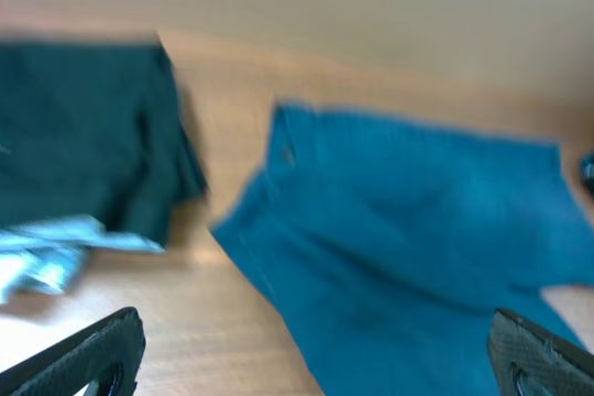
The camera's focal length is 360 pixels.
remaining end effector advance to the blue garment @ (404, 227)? 0.300 m
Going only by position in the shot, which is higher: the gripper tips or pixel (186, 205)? pixel (186, 205)
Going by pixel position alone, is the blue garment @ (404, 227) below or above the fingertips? above
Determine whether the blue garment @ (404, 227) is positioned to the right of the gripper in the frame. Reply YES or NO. YES
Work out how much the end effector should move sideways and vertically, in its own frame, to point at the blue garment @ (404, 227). 0.103 m to the right, 0.147 m down
